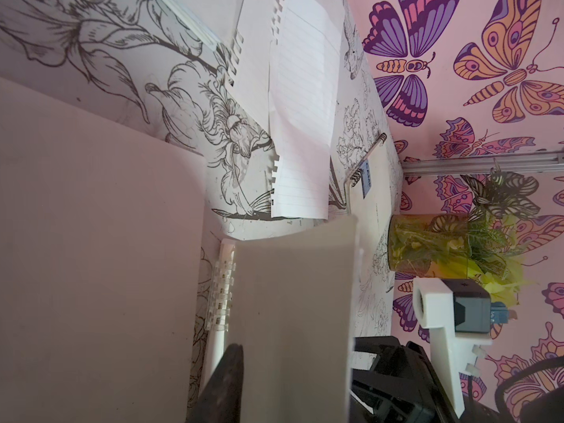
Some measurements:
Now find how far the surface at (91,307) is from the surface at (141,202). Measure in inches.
I'd say 2in.
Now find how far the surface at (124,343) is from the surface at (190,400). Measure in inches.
I'd say 3in.
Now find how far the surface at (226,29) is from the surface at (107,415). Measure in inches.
I'd say 9in.
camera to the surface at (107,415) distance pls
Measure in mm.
Maybe 131mm.
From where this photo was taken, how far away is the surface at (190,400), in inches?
The camera is 7in from the surface at (190,400).
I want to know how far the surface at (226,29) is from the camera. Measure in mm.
Its depth is about 186mm.
